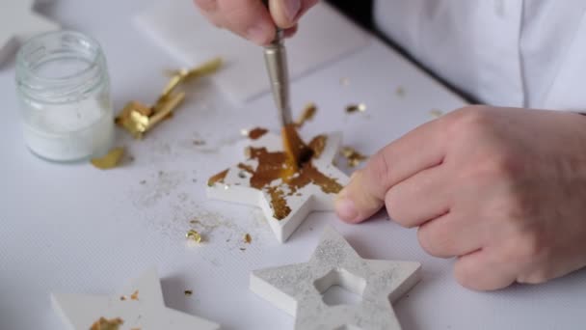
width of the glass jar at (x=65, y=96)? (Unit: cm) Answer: 5.3
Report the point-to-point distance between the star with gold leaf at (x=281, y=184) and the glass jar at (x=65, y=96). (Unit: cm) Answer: 13.6
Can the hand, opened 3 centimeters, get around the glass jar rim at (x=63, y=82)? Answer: no
